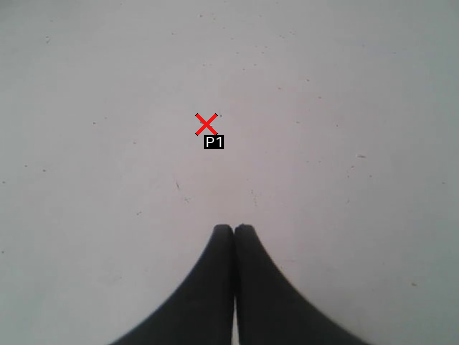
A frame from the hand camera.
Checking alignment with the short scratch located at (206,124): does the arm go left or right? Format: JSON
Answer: {"answer": "left"}
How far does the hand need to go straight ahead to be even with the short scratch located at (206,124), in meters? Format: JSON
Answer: {"answer_m": 0.207}
